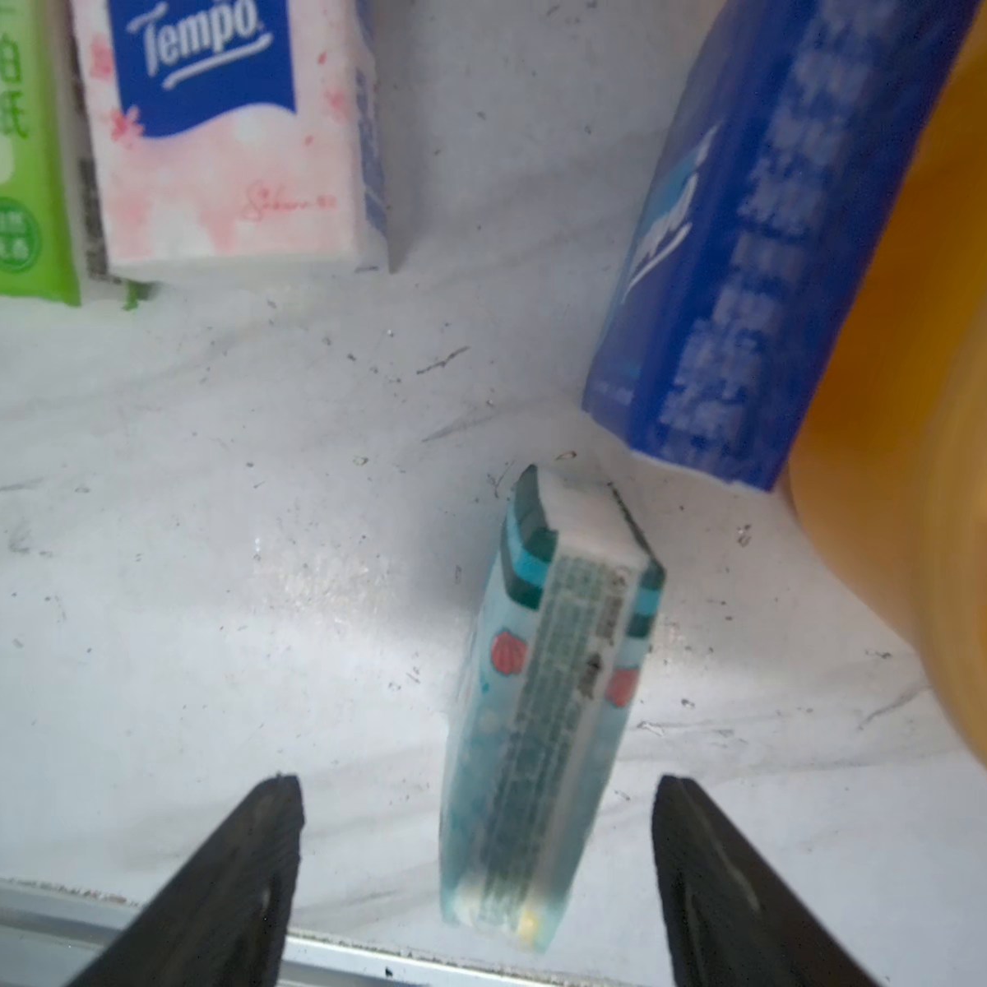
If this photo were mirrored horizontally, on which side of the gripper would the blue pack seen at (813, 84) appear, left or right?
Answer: Left.
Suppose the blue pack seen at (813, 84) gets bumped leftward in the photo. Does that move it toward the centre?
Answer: Yes.
